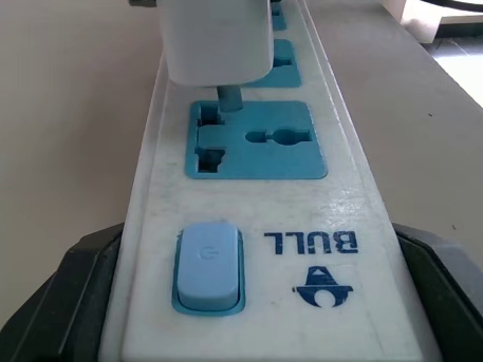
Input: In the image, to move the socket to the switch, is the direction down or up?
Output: down
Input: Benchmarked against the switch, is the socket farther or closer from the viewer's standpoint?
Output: farther
